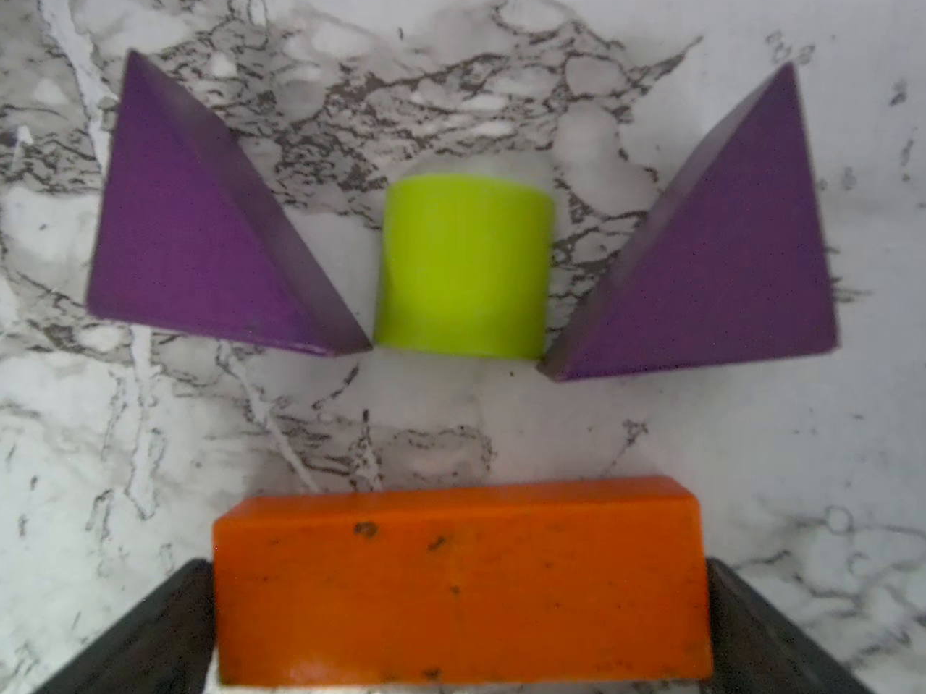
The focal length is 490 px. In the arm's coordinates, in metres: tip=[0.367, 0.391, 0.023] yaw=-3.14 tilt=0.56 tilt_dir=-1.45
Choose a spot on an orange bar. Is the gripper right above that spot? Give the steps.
Orange bar: at (458, 597)
Going straight down, the gripper lands at: (462, 600)
Error right in the picture: about 0.000 m
Error up in the picture: about 0.004 m
Picture right, in the arm's axes = (cos(yaw), sin(yaw)) = (cos(-3.14), sin(-3.14)) = (-1.000, -0.002)
Picture up, in the arm's axes = (-sin(yaw), cos(yaw)) = (0.002, -1.000)
Move = error right * picture right + error up * picture up = 0.000 * (-1.000, -0.002) + 0.004 * (0.002, -1.000) = (0.000, -0.004) m
Goal = tip + move = (0.367, 0.391) + (0.000, -0.004) = (0.367, 0.387) m
Length of the move = sqrt(0.000^2 + (-0.004)^2) = 0.004 m
Lined up (within 0.02 m)? 0.004 < 0.02, so yes
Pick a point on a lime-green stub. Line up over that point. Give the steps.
Lime-green stub: at (467, 265)
Going straight down, the gripper lands at: (462, 600)
Error right in the picture: about 0.002 m
Error up in the picture: about 0.058 m
Picture right, in the arm's axes = (cos(yaw), sin(yaw)) = (cos(-3.14), sin(-3.14)) = (-1.000, -0.002)
Picture up, in the arm's axes = (-sin(yaw), cos(yaw)) = (0.002, -1.000)
Move = error right * picture right + error up * picture up = 0.002 * (-1.000, -0.002) + 0.058 * (0.002, -1.000) = (-0.002, -0.058) m
Goal = tip + move = (0.367, 0.391) + (-0.002, -0.058) = (0.365, 0.333) m
Length of the move = sqrt((-0.002)^2 + (-0.058)^2) = 0.058 m
Lined up before moving (within 0.02 m)? 0.058 >= 0.02, so no
